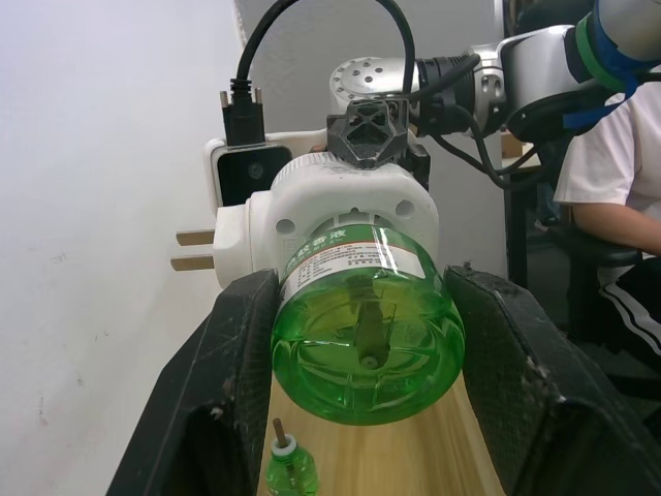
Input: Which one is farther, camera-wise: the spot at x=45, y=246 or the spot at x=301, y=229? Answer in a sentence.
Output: The spot at x=45, y=246 is deeper.
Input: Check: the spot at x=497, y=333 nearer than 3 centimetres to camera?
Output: no
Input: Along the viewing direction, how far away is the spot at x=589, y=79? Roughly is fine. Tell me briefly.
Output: Estimated at 26 centimetres.
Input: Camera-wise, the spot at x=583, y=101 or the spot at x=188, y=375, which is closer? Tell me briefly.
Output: Looks like the spot at x=188, y=375.
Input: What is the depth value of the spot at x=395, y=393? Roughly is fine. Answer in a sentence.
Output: Its depth is about 9 centimetres.
